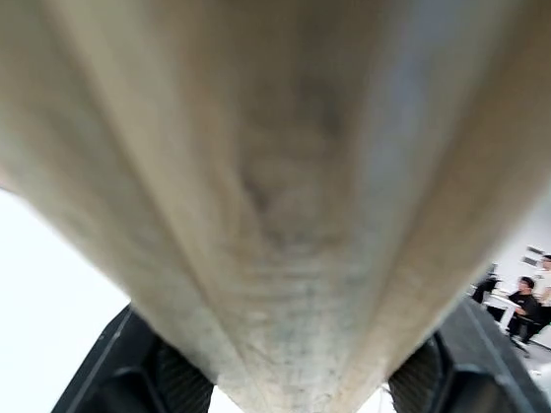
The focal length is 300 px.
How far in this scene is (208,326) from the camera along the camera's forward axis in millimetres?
58

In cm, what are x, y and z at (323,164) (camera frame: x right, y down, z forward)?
(0.6, -0.5, 3.8)

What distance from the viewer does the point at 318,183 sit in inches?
1.53

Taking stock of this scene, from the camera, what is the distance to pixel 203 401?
7.1 cm

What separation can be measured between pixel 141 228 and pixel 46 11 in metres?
0.027

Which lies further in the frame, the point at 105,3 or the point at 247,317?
the point at 247,317

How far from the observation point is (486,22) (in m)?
0.032

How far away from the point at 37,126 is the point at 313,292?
0.044 meters

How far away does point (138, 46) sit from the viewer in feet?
0.114

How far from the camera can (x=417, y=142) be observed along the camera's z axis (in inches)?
1.44

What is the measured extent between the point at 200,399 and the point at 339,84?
73mm

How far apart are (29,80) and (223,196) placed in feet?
0.083

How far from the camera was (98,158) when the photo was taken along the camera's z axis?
1.58 inches

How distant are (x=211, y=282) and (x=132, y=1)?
0.039 metres

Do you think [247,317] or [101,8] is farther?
[247,317]

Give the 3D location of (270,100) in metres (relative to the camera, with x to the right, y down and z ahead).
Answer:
(-0.001, -0.012, 0.035)

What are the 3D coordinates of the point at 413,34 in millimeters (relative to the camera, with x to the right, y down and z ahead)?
(15, -19, 32)

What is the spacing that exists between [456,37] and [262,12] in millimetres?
21

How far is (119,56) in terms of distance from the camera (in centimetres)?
3.5

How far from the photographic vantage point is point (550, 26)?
32 millimetres
